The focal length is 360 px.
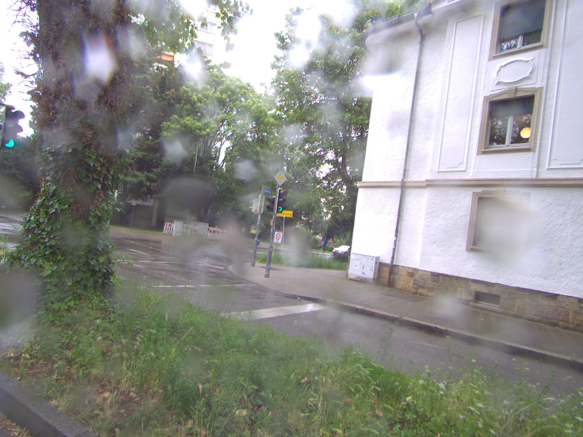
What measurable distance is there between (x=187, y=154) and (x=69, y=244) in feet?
99.2

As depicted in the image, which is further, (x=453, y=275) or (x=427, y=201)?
(x=427, y=201)

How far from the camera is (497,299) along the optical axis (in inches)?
436

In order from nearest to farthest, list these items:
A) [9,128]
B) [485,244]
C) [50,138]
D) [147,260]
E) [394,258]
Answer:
1. [9,128]
2. [485,244]
3. [147,260]
4. [394,258]
5. [50,138]

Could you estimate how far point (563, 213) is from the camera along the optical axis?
10225 mm

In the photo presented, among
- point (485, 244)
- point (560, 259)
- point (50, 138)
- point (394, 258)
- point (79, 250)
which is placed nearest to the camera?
point (79, 250)

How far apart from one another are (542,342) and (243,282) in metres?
7.64

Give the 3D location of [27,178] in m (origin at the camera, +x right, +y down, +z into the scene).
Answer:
(-27.75, -4.05, 36.53)

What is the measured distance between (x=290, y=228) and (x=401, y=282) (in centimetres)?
4199

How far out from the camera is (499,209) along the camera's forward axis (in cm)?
1146

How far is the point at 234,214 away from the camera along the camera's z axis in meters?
41.2

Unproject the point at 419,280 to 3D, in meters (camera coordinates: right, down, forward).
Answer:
(4.38, 2.06, 12.54)

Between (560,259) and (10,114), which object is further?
(560,259)

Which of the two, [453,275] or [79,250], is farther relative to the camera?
[453,275]

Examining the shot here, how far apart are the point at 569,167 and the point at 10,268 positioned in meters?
14.0

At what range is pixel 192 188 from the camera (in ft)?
106

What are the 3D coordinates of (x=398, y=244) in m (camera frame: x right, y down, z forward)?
(4.00, 0.94, 13.69)

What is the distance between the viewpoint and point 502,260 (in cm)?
1107

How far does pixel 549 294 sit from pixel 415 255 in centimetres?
406

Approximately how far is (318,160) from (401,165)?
27.2 ft

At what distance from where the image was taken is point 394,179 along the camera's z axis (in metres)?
14.1

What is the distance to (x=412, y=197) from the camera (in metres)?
13.6

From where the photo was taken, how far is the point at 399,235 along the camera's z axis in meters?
13.7
